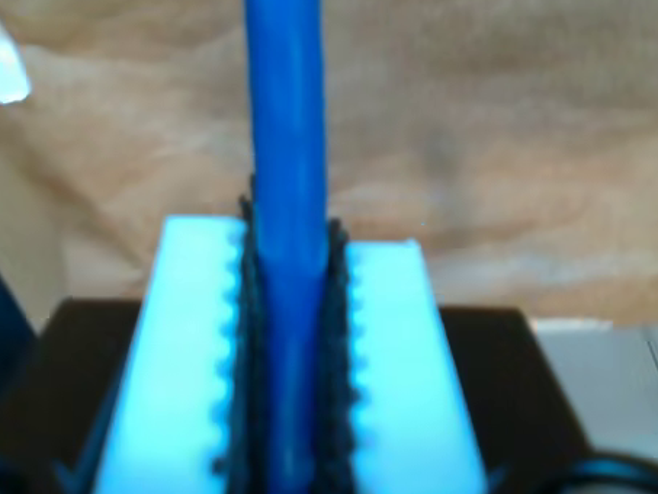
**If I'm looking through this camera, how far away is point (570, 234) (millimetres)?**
Roughly 420 mm from the viewpoint.

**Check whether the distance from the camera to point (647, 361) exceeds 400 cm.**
No.

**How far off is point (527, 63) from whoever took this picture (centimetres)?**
Somewhere near 34.8 cm.

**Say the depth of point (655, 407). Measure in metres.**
Roughly 1.634 m.

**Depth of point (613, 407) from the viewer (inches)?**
It's about 64.9 in away.

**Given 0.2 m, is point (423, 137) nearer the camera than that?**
No.

